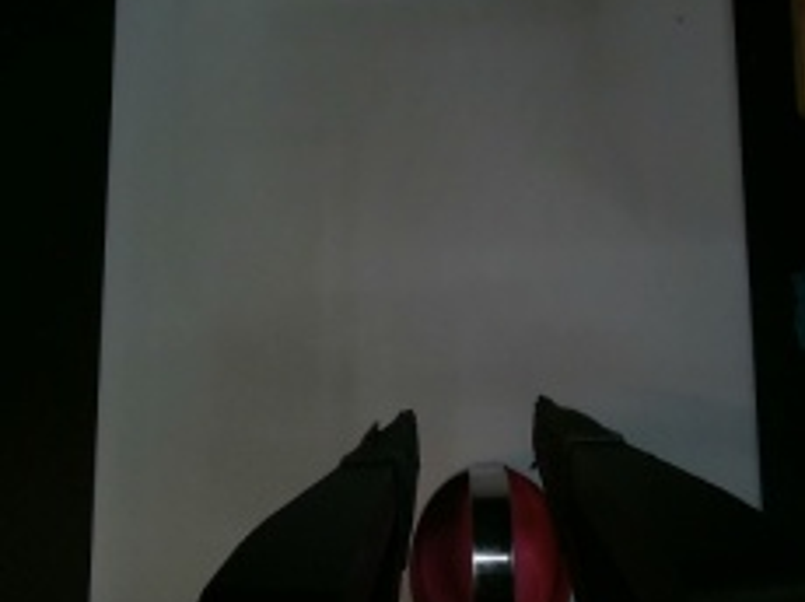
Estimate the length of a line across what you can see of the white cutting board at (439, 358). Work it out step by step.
Physical size ≈ 25.1 cm
Edge pixels: (103, 358), (750, 358)
Size in pixels = 750 - 103 = 647 px
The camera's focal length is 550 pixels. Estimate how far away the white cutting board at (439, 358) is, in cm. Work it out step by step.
Depth = focal length × physical size / size in pixels = 550 × 25.1 / 647 = 21.3 cm
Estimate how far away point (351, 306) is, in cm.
21.3
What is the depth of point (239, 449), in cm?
20.9
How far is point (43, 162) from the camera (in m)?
0.224
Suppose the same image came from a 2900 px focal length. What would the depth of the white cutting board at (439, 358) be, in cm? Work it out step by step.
Depth = focal length × physical size / size in pixels = 2900 × 25.1 / 647 = 112.5 cm
